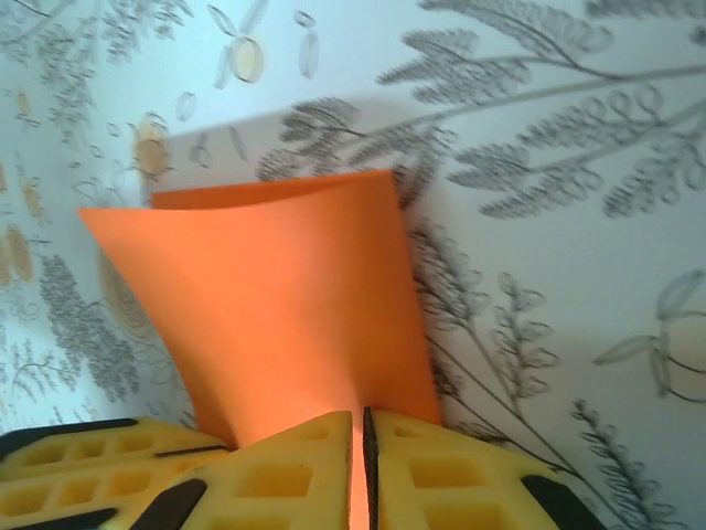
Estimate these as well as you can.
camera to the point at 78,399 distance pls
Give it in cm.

21.3

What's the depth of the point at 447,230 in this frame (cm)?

7.7

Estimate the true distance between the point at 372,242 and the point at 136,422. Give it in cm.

11.5

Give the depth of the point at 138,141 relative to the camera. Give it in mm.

128

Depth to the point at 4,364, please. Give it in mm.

282

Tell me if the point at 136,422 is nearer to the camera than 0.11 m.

no

